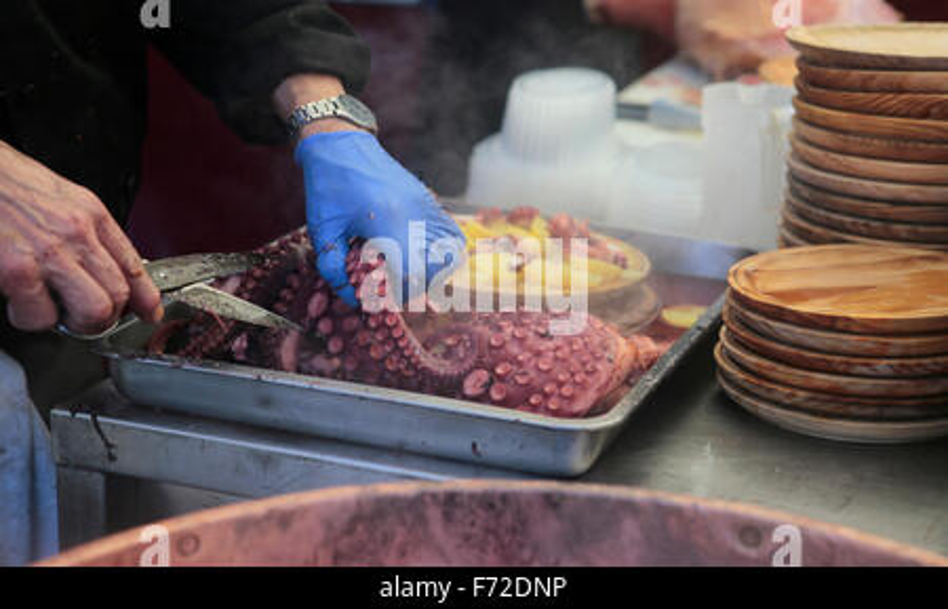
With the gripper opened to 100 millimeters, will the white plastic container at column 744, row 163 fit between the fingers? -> Yes
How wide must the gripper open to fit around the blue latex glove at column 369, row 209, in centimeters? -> 12 centimeters
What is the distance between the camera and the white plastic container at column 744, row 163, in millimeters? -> 1636 millimeters
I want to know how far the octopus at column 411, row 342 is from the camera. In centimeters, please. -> 126 centimeters
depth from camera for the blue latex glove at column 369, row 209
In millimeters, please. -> 1388 millimeters
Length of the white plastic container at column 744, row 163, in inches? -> 7 inches
